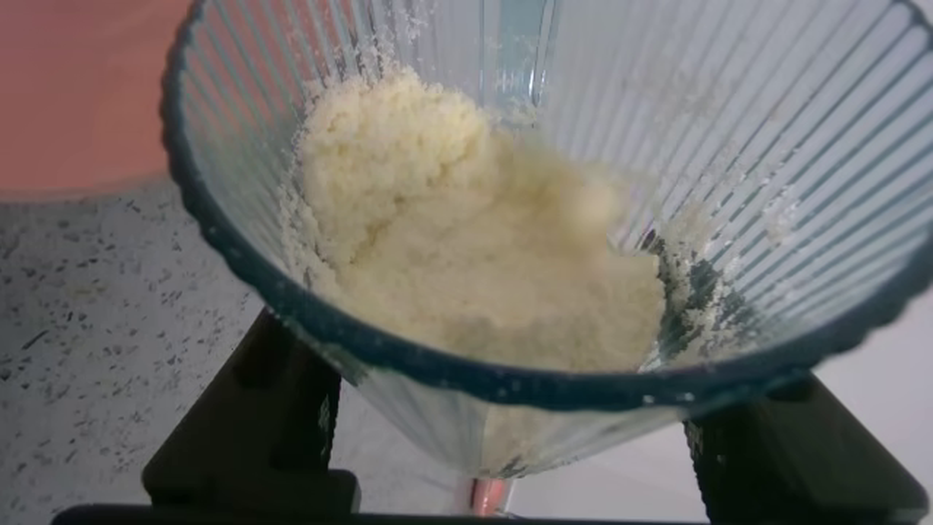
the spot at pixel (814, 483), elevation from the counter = 19.5 cm.
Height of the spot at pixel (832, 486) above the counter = 19.7 cm.
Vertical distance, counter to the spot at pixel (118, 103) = 4.7 cm.
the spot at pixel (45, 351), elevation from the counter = 0.0 cm.
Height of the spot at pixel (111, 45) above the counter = 3.0 cm.
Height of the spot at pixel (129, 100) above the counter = 4.7 cm.
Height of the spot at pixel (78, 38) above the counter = 2.4 cm.
